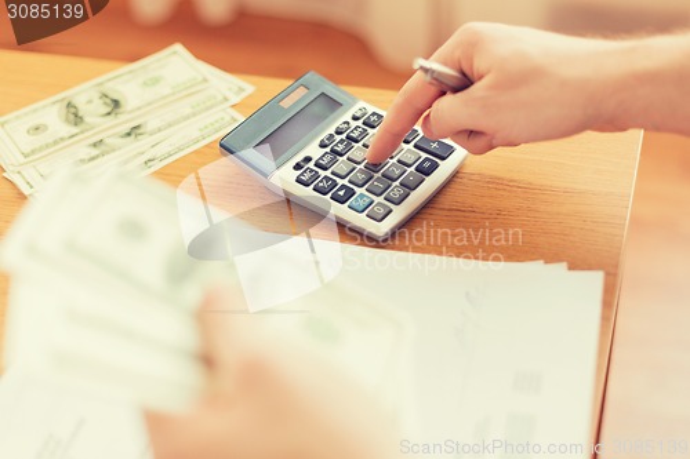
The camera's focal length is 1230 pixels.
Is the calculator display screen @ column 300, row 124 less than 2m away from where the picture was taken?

Yes

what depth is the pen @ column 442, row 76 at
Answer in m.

0.857m

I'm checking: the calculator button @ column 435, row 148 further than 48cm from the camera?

Yes

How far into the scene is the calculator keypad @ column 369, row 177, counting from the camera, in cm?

87.4cm

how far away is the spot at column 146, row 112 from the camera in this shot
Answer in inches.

38.2in

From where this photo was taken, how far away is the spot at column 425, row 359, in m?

0.758m

